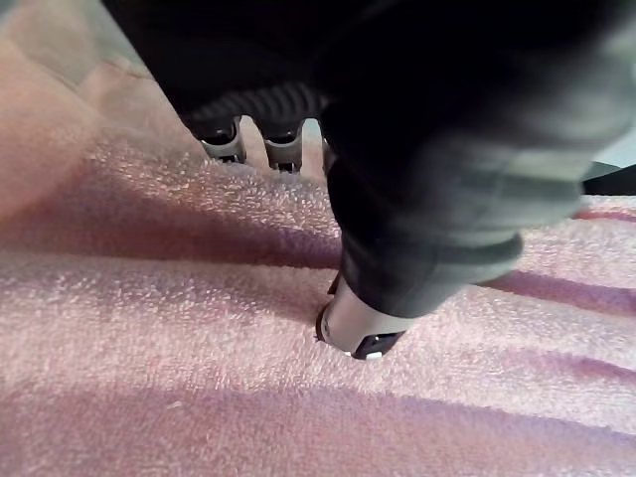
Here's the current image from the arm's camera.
Prompt: Under 0.03 m from the camera, pixel column 544, row 190?
Response: No.

Prompt: How far away from the viewer does pixel column 620, row 87 sit? [m] Leave out the unit.
Response: 0.045

Prompt: Checking: how far is pixel column 242, row 204 from my camera right now? [m] Leave out the unit.
Response: 0.129

Prompt: Range to pixel column 136, row 142? [m] Leave out the unit.
Response: 0.141

Prompt: How much distance separates the camera from pixel column 197, row 32? [m] Leave out the unit.
Response: 0.071

Prompt: distance pixel column 544, row 190 and pixel column 136, row 142
[m] Leave out the unit.
Response: 0.160

